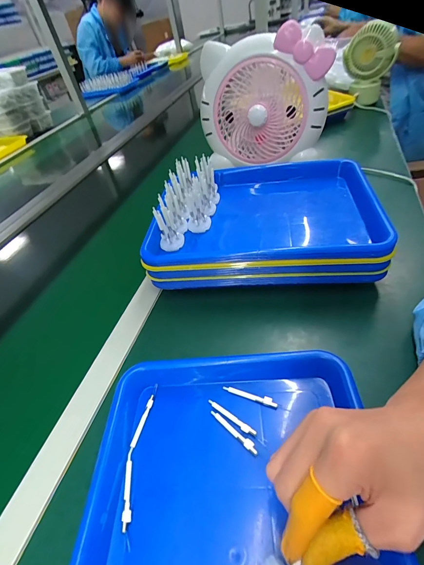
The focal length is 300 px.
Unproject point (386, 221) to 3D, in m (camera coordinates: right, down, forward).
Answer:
(0.214, -0.075, 0.372)

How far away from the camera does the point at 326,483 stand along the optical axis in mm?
172

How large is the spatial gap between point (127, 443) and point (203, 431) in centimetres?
7.9

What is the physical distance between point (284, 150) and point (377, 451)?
1.847 feet

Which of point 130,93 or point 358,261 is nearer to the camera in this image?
point 358,261

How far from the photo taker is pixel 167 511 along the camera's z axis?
0.263 m

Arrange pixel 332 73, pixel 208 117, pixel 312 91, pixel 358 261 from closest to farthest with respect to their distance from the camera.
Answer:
pixel 358 261 → pixel 312 91 → pixel 208 117 → pixel 332 73

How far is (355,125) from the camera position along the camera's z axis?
2.374 ft

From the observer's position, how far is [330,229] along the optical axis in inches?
16.62

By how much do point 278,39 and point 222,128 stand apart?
0.586ft

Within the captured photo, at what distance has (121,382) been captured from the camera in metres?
0.346

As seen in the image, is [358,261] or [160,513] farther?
[358,261]

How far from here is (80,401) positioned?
34.8 centimetres

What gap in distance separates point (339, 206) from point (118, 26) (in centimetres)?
154.6

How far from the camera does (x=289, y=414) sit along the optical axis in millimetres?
310

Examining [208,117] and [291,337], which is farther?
[208,117]

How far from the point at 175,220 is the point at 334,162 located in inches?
10.99

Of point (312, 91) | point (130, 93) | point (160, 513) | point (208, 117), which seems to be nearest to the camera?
point (160, 513)

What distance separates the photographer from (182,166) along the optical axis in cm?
49.5

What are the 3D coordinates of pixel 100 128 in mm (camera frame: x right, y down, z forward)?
(-620, -859, 1686)

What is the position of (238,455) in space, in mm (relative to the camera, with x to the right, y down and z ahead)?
(25, 162, 284)

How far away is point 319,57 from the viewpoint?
482 millimetres

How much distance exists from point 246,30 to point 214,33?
0.251 m
